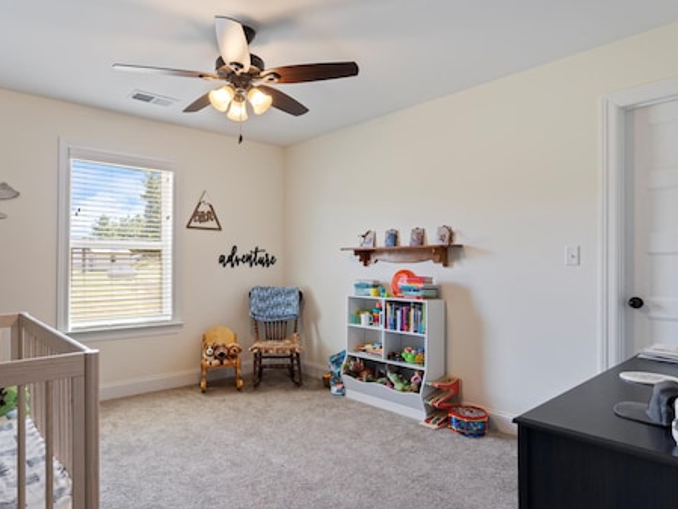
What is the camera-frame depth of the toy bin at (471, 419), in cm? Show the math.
Edges: (448, 417), (489, 417)
Physical size across the line of sight ≈ 26.4 cm
Apparent size = 489 - 448 = 41 px
Focal length ≈ 440 px
Depth = focal length · physical size / apparent size = 440 · 26.4 / 41 = 283.3 cm
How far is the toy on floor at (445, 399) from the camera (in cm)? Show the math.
Edges: (442, 377), (442, 428)
Physical size across the line of sight ≈ 35.1 cm
Apparent size = 428 - 377 = 51 px
Depth = focal length · physical size / apparent size = 440 · 35.1 / 51 = 302.8 cm
